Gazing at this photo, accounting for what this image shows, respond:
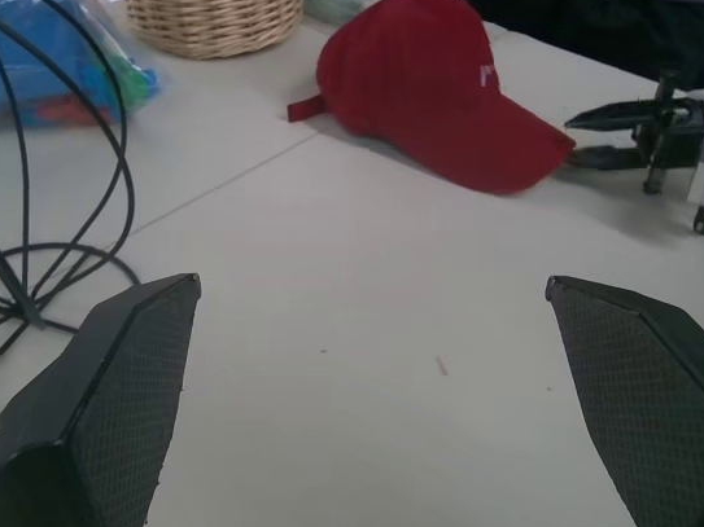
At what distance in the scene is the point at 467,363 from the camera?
0.966ft

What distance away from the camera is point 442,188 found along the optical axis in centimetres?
42.2

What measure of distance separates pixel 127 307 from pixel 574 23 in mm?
875

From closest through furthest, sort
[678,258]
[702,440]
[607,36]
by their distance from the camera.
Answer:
[702,440]
[678,258]
[607,36]

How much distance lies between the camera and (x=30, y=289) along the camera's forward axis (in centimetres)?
29.5

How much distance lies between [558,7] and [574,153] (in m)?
0.455

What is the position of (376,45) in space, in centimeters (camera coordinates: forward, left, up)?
(43.5, -2.1, 18.7)

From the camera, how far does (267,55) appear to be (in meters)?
0.560

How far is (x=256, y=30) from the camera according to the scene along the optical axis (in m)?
0.535

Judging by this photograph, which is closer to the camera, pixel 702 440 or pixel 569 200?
pixel 702 440

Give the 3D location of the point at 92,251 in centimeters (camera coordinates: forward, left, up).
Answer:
(31.9, 16.7, 0.7)

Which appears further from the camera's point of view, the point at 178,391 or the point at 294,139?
the point at 294,139

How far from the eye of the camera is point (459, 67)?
1.397 feet

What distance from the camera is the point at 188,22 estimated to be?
50.8 centimetres

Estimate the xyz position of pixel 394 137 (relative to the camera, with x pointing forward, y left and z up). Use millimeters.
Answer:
(452, -37, 111)

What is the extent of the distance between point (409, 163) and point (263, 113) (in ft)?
0.475

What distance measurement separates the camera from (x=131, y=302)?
0.253 ft

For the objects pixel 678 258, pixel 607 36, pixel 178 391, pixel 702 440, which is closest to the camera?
pixel 702 440

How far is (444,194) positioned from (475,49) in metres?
0.128

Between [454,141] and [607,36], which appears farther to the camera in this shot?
[607,36]

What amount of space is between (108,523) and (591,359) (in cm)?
7.7

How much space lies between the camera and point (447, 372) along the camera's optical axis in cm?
28.9

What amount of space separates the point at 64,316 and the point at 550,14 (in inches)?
31.61
